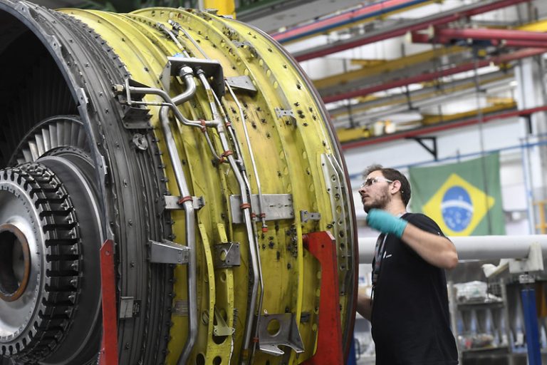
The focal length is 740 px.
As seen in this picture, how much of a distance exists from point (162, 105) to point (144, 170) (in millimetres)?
253

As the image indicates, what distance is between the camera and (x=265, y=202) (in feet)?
9.56

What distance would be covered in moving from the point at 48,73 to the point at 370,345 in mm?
6502

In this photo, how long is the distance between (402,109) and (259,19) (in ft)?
31.9

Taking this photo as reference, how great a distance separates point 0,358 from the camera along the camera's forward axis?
360 cm

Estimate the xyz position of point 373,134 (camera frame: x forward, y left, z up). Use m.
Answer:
(19.03, -2.56, 1.23)

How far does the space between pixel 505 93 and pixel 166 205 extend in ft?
56.7

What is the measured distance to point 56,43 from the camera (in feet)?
9.11

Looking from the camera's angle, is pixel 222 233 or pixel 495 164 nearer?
pixel 222 233

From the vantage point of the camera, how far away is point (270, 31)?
9.92 metres

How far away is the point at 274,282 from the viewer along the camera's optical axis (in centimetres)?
297

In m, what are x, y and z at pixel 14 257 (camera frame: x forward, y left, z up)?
(3.03, 1.06, -0.31)

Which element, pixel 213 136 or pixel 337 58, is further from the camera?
pixel 337 58

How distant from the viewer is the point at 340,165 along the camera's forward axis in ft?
10.5

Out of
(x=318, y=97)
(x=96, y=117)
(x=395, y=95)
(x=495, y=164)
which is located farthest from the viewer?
(x=395, y=95)

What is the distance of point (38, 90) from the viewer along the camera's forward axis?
3.72m

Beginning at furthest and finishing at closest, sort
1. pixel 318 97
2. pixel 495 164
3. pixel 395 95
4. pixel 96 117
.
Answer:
1. pixel 395 95
2. pixel 495 164
3. pixel 318 97
4. pixel 96 117

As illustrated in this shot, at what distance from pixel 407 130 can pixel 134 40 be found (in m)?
15.3

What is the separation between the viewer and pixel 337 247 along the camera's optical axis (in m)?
3.13

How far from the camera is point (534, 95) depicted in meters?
14.4

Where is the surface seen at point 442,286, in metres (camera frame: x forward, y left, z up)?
(3.36, -0.76, -0.47)

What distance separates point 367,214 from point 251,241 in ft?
2.16

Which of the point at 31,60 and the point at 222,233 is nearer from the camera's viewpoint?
the point at 222,233
